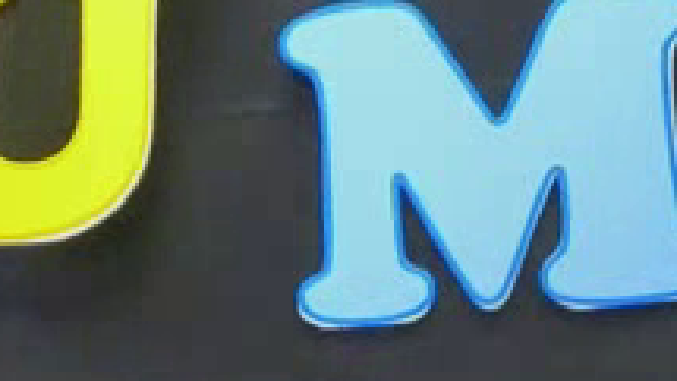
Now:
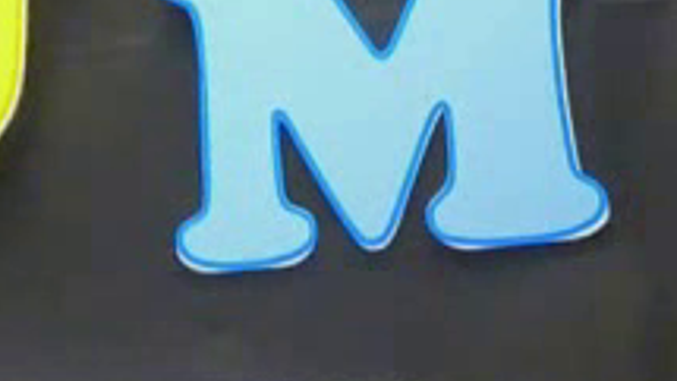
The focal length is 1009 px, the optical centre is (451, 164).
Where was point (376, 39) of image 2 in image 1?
[492, 104]
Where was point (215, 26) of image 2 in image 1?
[337, 92]
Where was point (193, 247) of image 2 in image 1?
[316, 304]
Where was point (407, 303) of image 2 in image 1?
[522, 361]
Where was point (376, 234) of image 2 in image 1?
[492, 293]
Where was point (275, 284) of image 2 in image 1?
[395, 341]
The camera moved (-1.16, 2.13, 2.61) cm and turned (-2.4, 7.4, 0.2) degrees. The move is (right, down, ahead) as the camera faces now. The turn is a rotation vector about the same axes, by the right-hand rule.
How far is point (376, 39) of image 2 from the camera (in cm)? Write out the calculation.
In image 1: (492, 104)
Lens distortion: too large to triangulate
Estimated depth: about 78.6 cm
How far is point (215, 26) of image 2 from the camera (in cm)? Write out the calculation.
In image 1: (337, 92)
Lens distortion: too large to triangulate
Estimated depth: about 77.9 cm
